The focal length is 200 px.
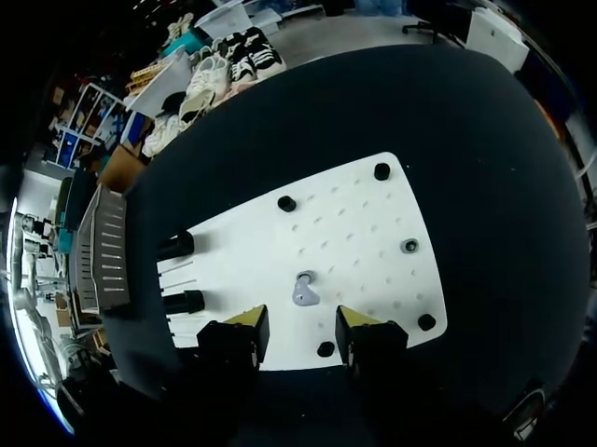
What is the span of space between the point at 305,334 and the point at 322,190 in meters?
0.12

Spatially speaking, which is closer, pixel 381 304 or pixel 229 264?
pixel 381 304

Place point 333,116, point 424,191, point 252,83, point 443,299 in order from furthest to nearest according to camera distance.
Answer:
point 252,83, point 333,116, point 424,191, point 443,299

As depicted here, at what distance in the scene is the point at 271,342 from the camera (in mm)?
153

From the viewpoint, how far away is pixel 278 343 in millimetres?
151

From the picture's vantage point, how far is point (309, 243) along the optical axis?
155mm

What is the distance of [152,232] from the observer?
0.23m

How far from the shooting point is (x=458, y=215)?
0.13 m

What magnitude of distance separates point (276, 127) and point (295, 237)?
126 mm

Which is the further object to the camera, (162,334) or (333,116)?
(162,334)

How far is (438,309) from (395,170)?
4.62 inches

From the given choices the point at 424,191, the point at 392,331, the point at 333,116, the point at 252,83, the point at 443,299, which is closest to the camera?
the point at 392,331

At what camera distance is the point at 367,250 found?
0.14 meters

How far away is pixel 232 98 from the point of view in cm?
22.5

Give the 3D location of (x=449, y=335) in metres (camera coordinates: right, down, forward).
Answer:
(0.124, 0.087, 0.116)

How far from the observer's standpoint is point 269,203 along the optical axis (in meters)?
0.17

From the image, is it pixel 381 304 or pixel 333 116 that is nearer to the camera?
pixel 381 304

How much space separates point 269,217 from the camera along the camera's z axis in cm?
16.8

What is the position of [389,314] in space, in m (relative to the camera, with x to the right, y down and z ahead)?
(0.065, 0.061, 0.130)

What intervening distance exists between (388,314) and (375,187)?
9.9 cm

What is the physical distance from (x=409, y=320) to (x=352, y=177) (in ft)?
0.41

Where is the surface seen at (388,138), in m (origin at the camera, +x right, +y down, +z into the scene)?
(0.079, -0.088, 0.154)

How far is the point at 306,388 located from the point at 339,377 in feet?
0.12
